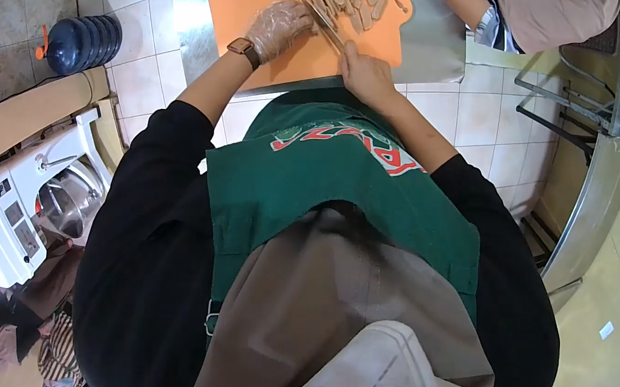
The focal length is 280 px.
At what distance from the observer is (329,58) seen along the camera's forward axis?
0.486m

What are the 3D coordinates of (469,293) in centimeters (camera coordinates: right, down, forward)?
(11.7, 7.6, 17.4)

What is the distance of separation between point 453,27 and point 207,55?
1.640 feet

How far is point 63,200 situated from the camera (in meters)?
1.212

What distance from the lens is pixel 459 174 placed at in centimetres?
37.1

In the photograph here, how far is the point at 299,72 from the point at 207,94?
210mm

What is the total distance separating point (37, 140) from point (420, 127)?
151.3cm

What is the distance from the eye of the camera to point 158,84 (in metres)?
1.188

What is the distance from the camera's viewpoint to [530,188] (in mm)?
1537

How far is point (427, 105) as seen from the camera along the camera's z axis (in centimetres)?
123.9

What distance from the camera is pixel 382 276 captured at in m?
0.165

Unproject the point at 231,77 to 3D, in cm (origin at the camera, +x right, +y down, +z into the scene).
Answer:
(-11.1, -16.4, 36.8)

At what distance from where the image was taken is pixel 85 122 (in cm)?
107.5

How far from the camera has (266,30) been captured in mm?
378

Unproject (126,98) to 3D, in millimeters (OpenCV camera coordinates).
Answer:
(-969, -486, 1205)
